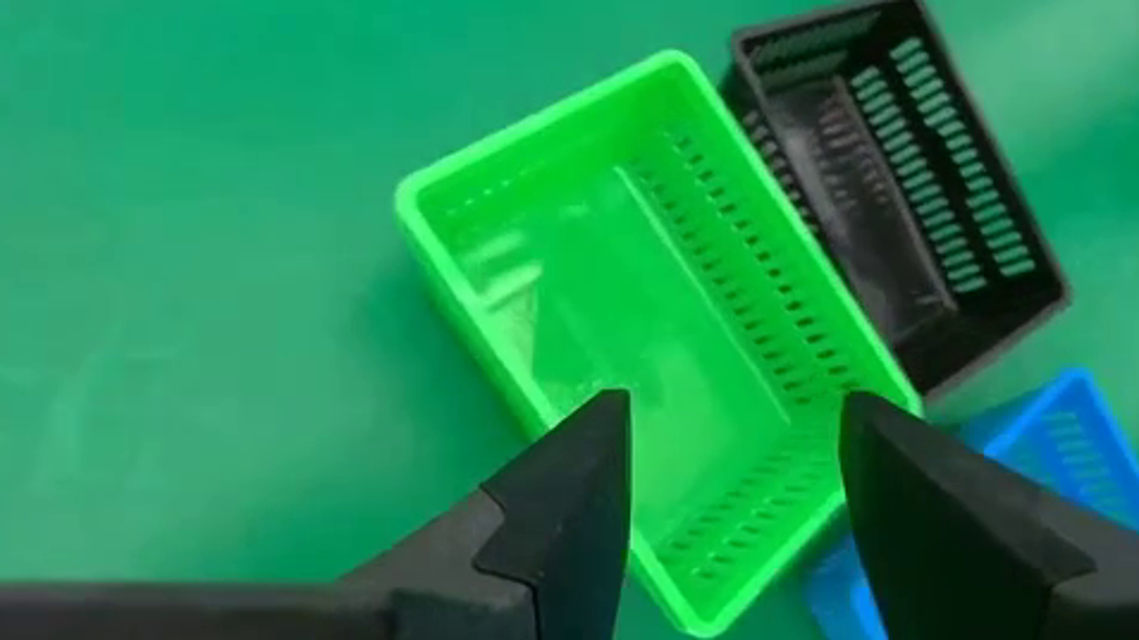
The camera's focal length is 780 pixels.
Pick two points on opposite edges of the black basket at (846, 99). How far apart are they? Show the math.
Physical size ≈ 15.7 cm
Opposite edges: (801, 17), (1013, 343)
Size in pixels = √((1013 − 801)² + (343 − 17)²) = 389 px
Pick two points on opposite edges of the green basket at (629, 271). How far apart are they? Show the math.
Physical size ≈ 15.2 cm
Opposite edges: (525, 119), (806, 540)
Size in pixels = √((806 − 525)² + (540 − 119)²) = 506 px
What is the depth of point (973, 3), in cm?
44.0
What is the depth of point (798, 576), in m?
0.303
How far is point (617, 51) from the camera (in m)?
0.327
